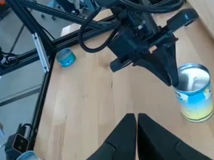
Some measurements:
Check: the round silver lid at (195, 88) lies to the left of the end effector? nope
In the direction the gripper is pointing, how far off is the round silver lid at (195, 88) in centimetres? Number only. 23.7
